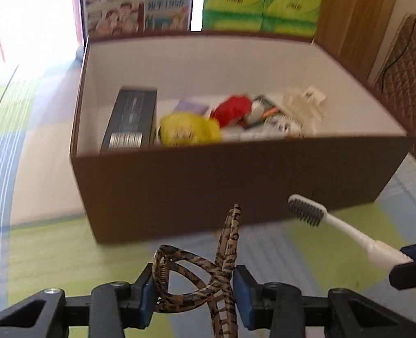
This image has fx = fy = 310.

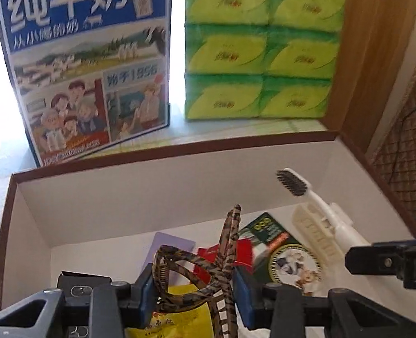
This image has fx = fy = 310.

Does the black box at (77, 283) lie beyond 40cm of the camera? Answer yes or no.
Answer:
No
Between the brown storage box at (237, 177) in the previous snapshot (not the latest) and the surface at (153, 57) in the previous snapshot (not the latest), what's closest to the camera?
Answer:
The brown storage box at (237, 177) in the previous snapshot (not the latest)
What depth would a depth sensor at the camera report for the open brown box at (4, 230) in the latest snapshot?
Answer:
19.5cm
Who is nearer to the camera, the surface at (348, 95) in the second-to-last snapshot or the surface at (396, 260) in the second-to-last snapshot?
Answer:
The surface at (396, 260) in the second-to-last snapshot
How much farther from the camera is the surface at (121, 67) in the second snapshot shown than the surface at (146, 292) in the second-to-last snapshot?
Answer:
27.3cm
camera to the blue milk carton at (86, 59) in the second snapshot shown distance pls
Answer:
34.3cm
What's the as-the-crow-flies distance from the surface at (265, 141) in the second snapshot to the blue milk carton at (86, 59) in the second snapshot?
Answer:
24.0cm
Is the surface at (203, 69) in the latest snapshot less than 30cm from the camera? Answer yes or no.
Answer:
No
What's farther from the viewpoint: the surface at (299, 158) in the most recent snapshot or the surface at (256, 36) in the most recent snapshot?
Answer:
The surface at (256, 36) in the most recent snapshot
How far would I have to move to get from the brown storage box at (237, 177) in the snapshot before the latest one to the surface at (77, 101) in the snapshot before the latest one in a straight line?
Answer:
15.4cm
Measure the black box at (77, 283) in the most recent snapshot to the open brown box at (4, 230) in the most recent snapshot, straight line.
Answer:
7.3cm
